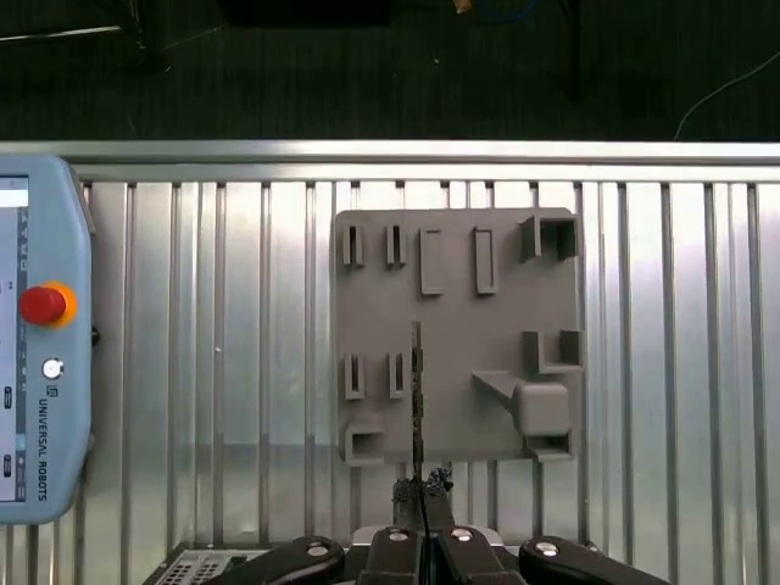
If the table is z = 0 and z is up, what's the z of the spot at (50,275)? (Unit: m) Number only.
0.043

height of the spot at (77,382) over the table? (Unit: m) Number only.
0.041

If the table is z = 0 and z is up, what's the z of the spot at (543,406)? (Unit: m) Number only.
0.145

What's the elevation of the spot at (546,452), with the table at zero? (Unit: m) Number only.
0.037

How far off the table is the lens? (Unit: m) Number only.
0.423

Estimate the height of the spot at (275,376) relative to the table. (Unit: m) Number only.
0.000

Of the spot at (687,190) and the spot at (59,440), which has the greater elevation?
spot at (59,440)

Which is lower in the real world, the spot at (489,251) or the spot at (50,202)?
spot at (489,251)

